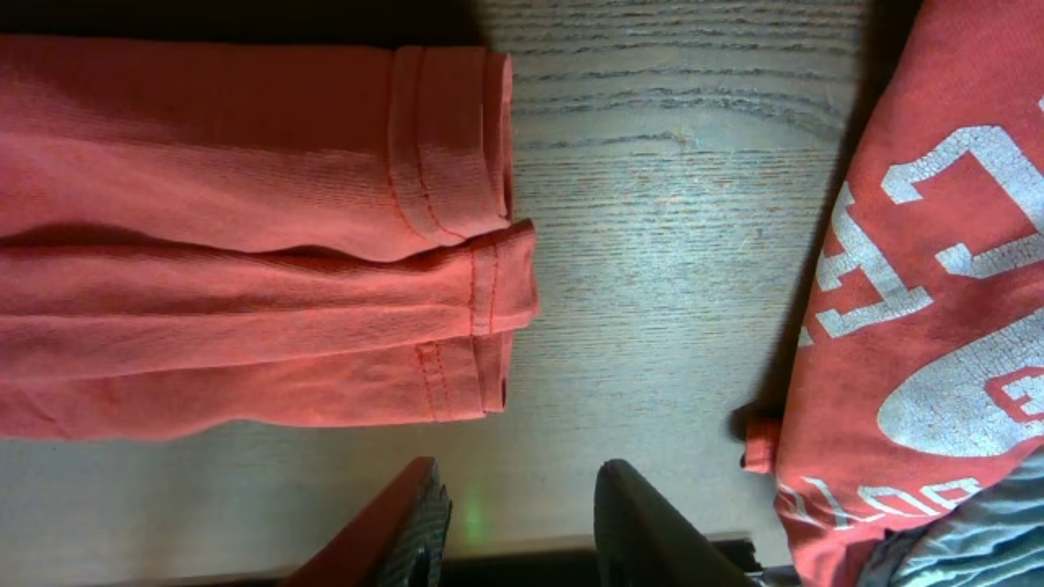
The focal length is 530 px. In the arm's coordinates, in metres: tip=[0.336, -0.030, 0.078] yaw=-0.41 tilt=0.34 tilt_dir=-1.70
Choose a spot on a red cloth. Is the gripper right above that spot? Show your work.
Red cloth: pixel (266, 253)
Where the gripper would land: (496, 270)
Error right in the image ≈ -0.057 m
Error up in the image ≈ 0.007 m
Image right, in the arm's axes = (cos(yaw), sin(yaw)) = (cos(-0.41), sin(-0.41)) = (0.917, -0.399)
Image up, in the arm's axes = (-sin(yaw), cos(yaw)) = (0.399, 0.917)
Move = error right · image right + error up · image up = -0.057 · (0.917, -0.399) + 0.007 · (0.399, 0.917) = (-0.049, 0.029) m
New position = tip + move = (0.336, -0.030) + (-0.049, 0.029) = (0.287, -0.001) m
Distance to move = √((-0.049)² + 0.029²) = 0.057 m
Lined up (within 0.02 m)? 0.057 ≥ 0.02, so no
